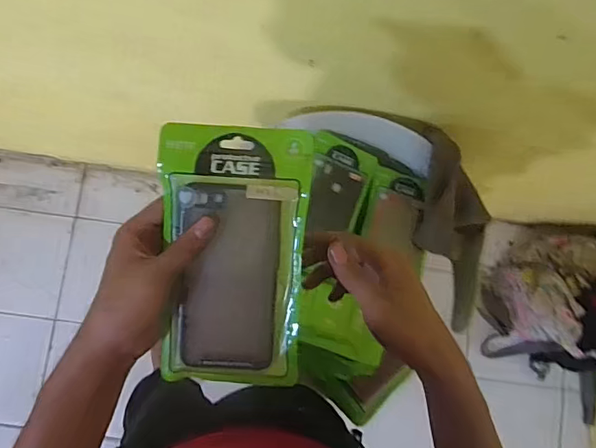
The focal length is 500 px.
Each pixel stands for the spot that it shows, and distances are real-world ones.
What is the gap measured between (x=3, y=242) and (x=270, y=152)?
1300 mm

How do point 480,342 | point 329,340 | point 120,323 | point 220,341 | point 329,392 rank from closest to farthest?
1. point 120,323
2. point 220,341
3. point 329,340
4. point 329,392
5. point 480,342

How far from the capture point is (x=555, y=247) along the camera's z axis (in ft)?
4.48

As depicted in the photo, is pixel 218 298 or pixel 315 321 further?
pixel 315 321

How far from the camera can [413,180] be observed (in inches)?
32.35

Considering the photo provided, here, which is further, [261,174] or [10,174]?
[10,174]

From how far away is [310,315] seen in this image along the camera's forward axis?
0.75m

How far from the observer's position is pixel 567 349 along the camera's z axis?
1269mm

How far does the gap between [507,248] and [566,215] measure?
0.30m

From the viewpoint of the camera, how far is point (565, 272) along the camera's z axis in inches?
50.86

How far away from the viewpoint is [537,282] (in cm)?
129.8

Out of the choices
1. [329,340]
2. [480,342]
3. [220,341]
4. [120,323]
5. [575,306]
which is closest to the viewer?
[120,323]

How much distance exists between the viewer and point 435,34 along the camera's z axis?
1.877ft

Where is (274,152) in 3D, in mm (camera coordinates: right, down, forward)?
(-18, -53, 369)

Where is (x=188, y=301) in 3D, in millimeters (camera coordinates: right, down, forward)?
(-86, 61, 387)

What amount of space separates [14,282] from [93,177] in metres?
0.36

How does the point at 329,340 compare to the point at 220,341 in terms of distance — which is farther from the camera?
the point at 329,340

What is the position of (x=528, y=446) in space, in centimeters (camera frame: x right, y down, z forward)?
(67.0, 64.8, 144.1)

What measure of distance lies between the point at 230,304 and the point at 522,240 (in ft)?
4.16

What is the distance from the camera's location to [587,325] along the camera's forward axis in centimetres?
123.8

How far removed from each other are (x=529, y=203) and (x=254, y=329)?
1.58 metres

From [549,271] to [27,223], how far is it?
4.653ft

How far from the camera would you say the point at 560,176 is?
158.8 centimetres
